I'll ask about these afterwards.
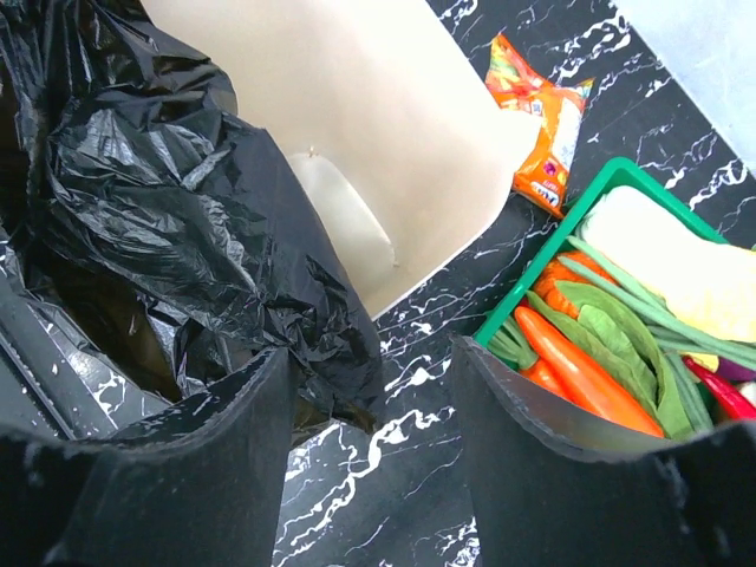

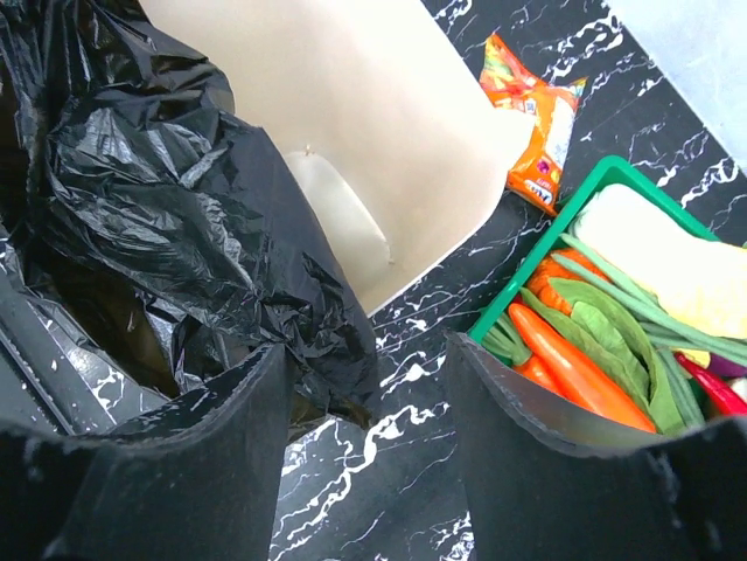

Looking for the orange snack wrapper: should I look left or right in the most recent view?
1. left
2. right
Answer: 2. right
